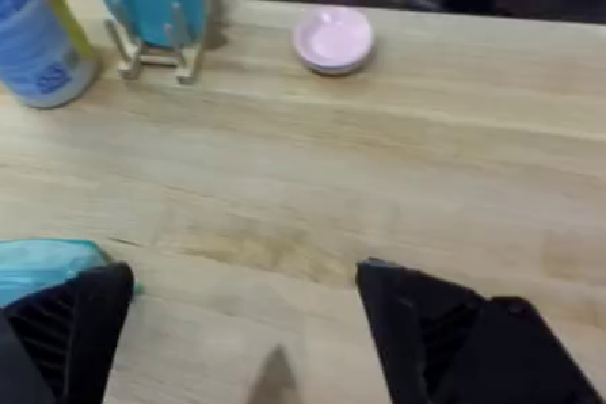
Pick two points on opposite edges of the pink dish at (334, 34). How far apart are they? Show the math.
Physical size ≈ 7.9 cm
Edges: (293, 38), (372, 38)
Size in the image = 372 − 293 = 79 px
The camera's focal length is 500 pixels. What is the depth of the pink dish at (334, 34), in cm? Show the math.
Depth = focal length × physical size / size in the image = 500 × 7.9 / 79 = 50.0 cm
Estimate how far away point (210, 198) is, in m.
0.481
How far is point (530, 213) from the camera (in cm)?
42.4
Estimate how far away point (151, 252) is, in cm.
46.9
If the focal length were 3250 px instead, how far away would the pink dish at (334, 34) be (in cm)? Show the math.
Depth = focal length × physical size / size in the image = 3250 × 7.9 / 79 = 325.0 cm
